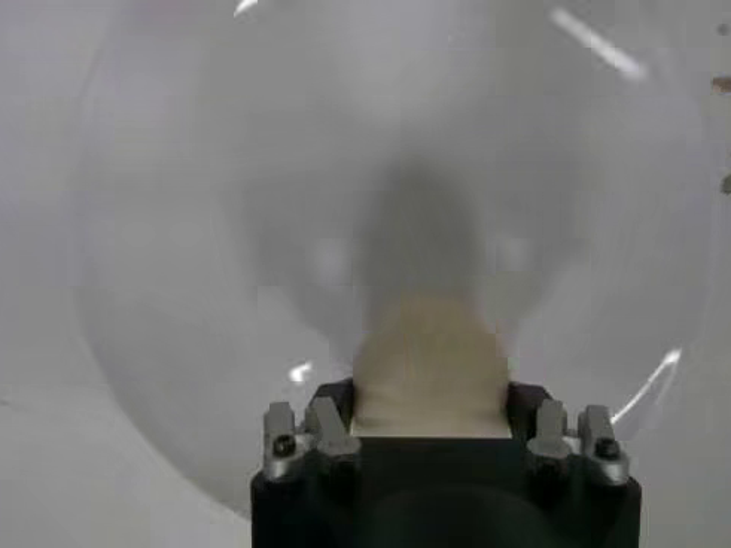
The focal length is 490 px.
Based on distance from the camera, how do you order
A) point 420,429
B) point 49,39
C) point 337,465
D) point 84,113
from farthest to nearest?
1. point 49,39
2. point 84,113
3. point 420,429
4. point 337,465

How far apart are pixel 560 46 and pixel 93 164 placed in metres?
0.236

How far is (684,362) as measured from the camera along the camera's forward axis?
259 millimetres

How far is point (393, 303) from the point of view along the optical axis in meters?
0.259

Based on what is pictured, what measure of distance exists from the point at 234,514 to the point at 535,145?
0.254 meters

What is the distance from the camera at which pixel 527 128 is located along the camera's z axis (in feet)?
0.825

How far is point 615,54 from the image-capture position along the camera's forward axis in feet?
0.786

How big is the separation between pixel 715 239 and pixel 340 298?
0.707ft

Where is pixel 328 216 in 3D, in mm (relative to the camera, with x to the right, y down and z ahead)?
(-19, -30, 256)

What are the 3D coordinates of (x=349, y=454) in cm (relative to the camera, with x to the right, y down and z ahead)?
(-0.5, 5.5, 14.8)

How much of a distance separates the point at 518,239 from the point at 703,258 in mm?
100

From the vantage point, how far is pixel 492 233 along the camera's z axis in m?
0.257

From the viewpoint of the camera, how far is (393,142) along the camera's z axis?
25.4cm

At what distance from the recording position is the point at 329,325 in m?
0.260

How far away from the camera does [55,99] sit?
25.8 centimetres

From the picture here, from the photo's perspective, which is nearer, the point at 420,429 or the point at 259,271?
the point at 420,429

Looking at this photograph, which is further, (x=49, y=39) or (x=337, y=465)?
(x=49, y=39)

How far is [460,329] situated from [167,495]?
18.3 centimetres

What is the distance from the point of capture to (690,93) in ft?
0.839

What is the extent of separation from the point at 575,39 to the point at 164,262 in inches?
9.32

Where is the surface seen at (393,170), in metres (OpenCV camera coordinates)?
(0.015, -0.054, 0.255)

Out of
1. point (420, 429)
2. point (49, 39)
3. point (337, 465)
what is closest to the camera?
point (337, 465)

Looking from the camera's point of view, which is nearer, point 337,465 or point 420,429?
point 337,465
